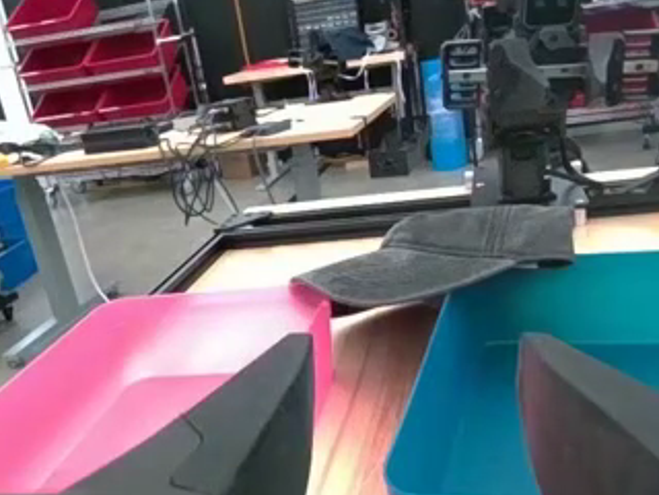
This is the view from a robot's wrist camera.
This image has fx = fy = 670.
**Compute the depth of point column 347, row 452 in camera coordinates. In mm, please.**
420

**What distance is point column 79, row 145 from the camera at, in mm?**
2552

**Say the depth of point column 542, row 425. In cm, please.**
9.3

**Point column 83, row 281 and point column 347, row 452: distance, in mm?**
3149

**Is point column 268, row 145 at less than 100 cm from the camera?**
nope

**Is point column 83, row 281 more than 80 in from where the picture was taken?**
yep

